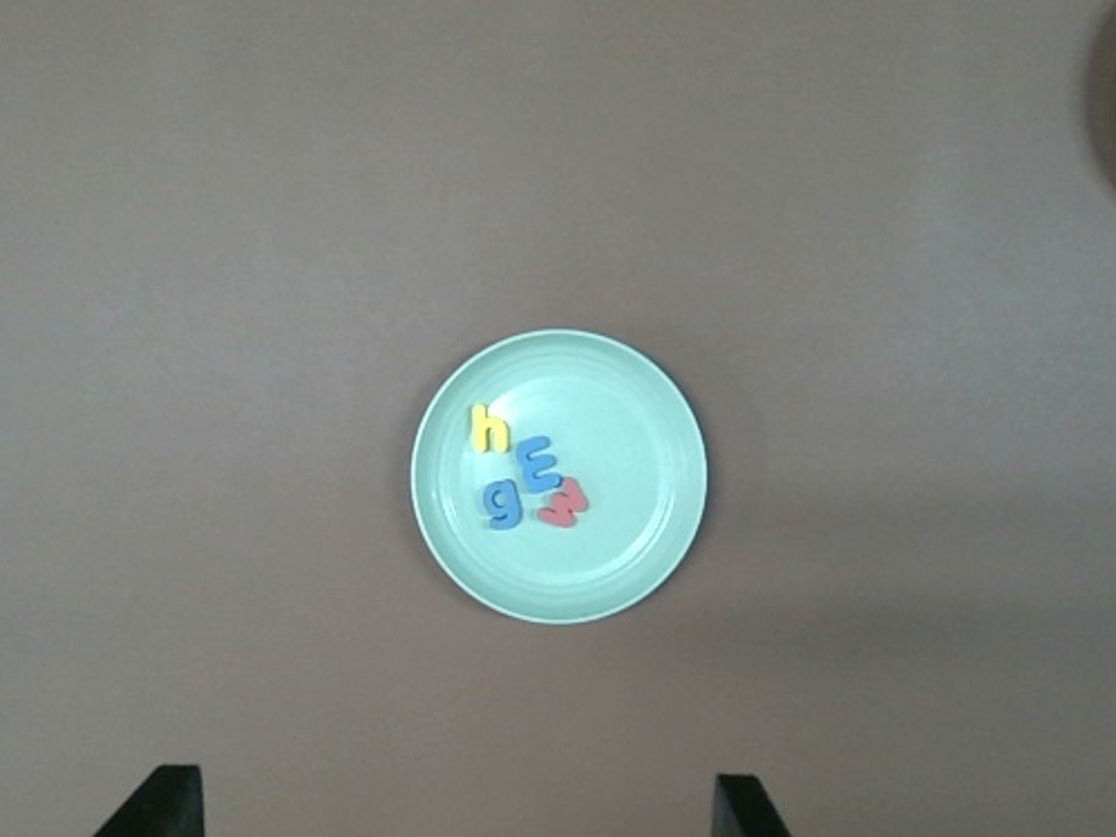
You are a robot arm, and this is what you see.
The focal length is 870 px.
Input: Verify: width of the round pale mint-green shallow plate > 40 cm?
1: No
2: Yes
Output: 1: No
